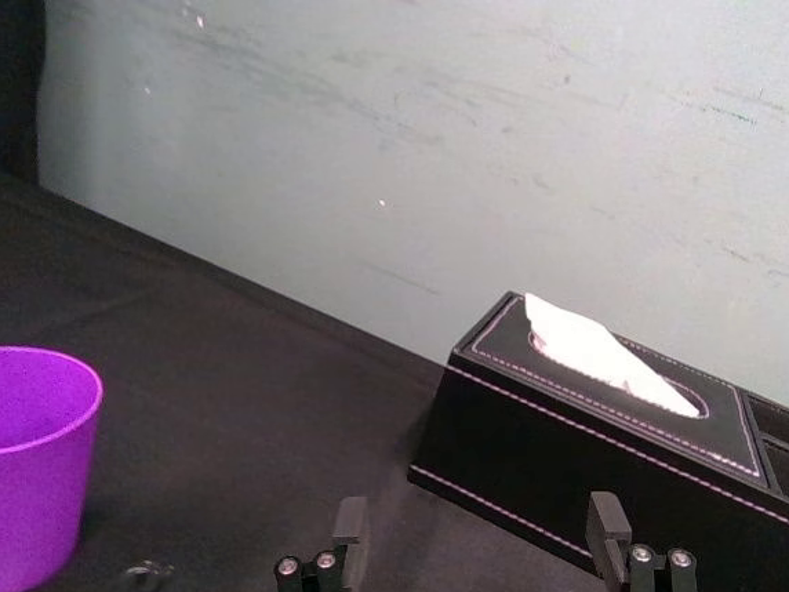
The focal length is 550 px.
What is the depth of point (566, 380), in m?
0.30
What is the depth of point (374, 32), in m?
0.65
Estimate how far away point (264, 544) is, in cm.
26.5
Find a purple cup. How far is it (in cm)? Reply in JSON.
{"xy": [39, 462], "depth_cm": 18.1}
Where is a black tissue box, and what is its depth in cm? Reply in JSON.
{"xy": [618, 442], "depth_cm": 27.6}
